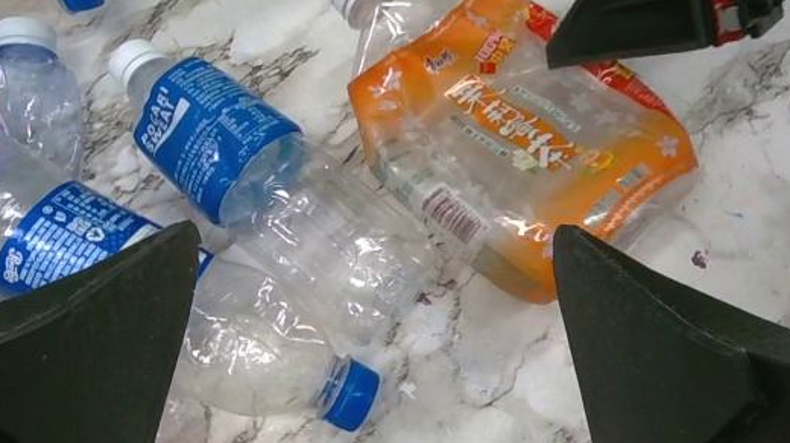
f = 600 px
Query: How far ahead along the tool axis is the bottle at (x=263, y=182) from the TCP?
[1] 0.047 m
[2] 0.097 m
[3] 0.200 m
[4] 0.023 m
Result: [2]
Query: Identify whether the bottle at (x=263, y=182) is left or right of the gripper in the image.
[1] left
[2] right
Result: [1]
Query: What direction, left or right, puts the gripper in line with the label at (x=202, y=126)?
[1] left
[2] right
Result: [1]
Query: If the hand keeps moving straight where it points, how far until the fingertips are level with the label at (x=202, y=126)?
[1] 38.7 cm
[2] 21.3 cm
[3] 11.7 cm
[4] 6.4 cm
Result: [3]
